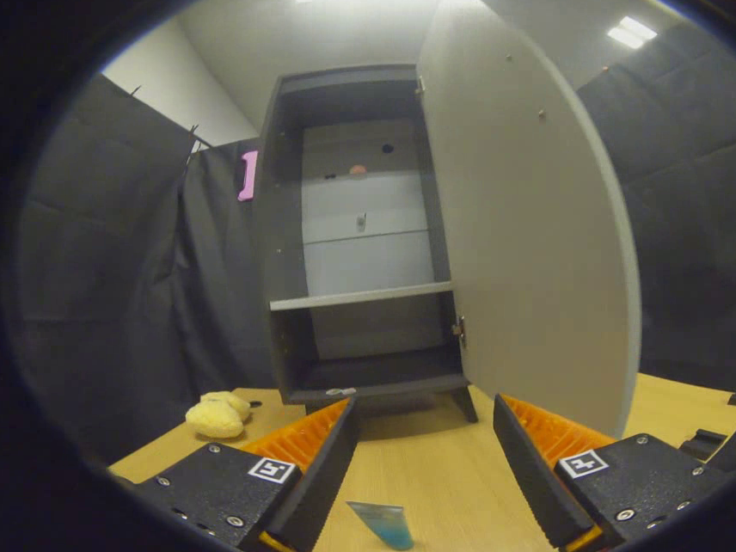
Question: Estimate the camera's range to the spot at (623, 383).
Answer: Approx. 11.1 centimeters

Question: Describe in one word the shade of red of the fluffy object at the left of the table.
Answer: Yellow

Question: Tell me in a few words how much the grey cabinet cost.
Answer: Can't tell from the photo

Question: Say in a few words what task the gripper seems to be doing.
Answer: Possibly moving items to or from a cabinet

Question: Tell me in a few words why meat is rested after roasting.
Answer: To help it keep its juices

